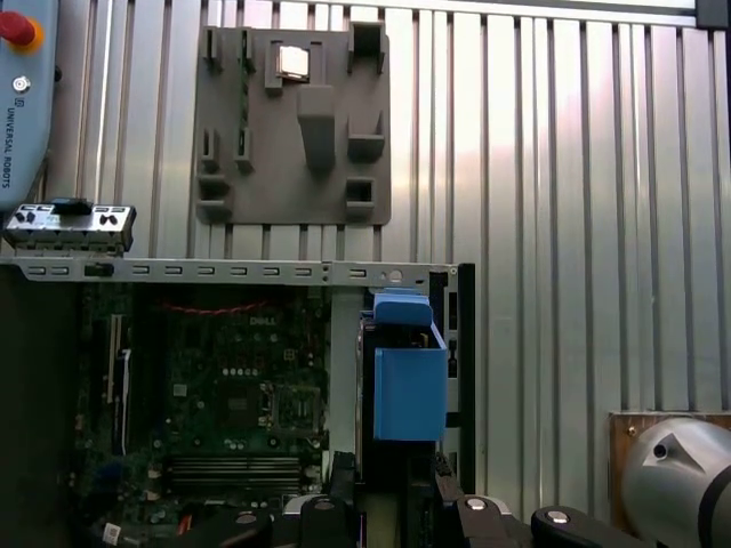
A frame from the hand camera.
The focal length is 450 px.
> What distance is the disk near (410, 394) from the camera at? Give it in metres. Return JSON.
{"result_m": 0.124}
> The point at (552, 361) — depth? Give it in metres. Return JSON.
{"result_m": 0.490}
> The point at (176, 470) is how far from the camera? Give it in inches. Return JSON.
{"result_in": 17.2}
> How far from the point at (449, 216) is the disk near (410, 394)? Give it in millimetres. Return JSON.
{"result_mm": 393}
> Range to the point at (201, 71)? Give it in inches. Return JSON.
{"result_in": 19.0}
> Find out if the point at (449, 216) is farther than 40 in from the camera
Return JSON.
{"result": false}
